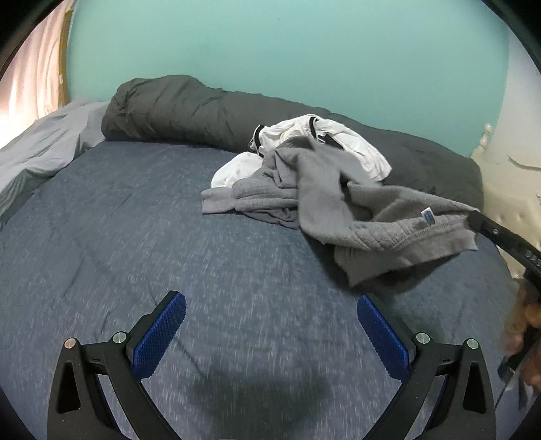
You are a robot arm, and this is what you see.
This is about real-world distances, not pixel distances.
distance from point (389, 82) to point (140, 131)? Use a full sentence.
The actual distance between point (389, 82) and point (140, 131) is close to 1.091 m.
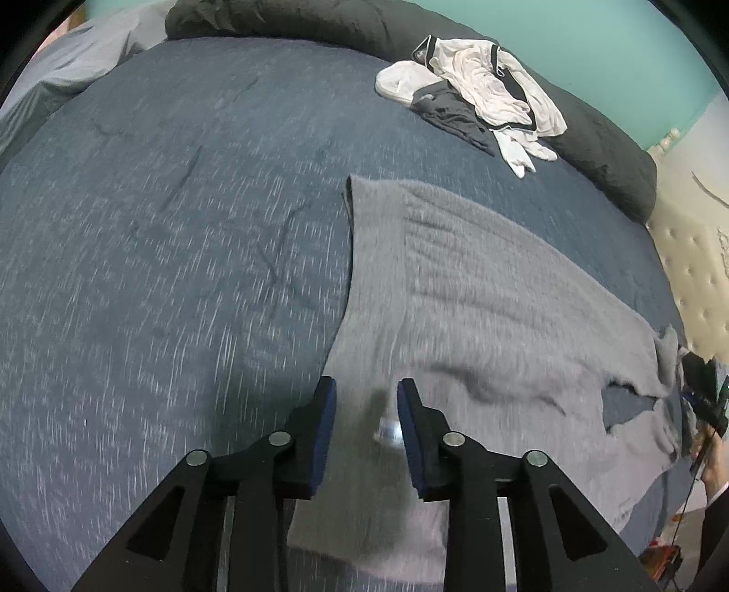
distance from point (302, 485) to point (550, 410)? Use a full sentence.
The actual distance between point (302, 485) and point (550, 410) is close to 0.228 m.
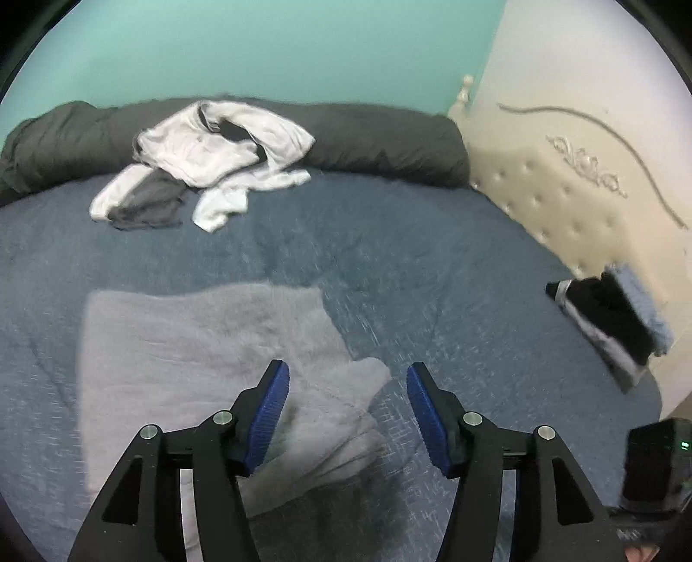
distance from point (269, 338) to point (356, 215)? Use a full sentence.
The actual distance between point (269, 338) and point (356, 215) is close to 0.446 m.
